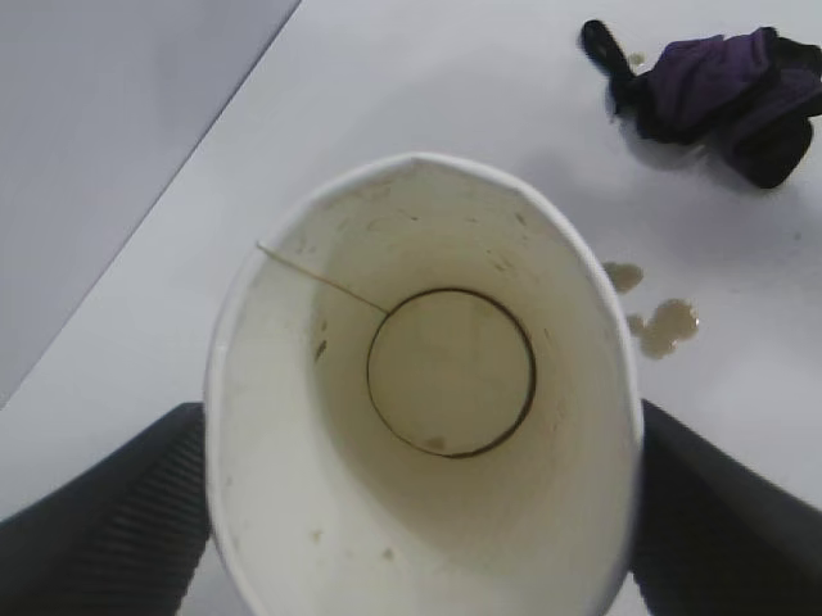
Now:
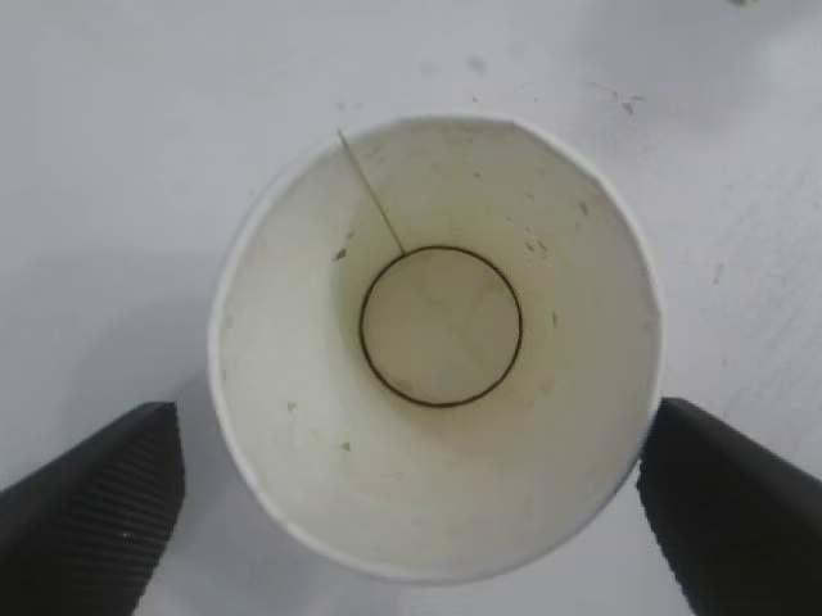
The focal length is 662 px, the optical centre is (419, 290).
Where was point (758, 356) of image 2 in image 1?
out of view
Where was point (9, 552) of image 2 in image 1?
on the gripper
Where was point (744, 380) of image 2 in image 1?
out of view
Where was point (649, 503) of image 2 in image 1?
on the gripper
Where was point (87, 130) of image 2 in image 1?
hidden
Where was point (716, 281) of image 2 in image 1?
hidden
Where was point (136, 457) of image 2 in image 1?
on the gripper
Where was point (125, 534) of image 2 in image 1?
on the gripper
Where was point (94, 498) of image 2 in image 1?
on the gripper
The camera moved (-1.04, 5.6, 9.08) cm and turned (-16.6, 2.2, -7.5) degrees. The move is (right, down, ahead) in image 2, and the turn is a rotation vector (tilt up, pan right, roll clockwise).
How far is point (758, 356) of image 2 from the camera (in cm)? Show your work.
Same point in image 1: out of view, so can't triangulate
Depth ≈ 26.0 cm
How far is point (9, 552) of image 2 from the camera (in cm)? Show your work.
Same point in image 1: it moves with the camera, so can't triangulate
Depth ≈ 7.3 cm
